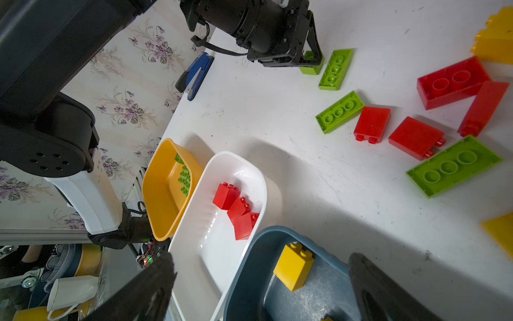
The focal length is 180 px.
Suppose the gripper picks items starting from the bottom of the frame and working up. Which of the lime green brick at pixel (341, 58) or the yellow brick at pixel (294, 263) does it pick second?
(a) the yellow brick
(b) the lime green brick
b
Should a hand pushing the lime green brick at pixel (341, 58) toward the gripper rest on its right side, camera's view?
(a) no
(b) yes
b
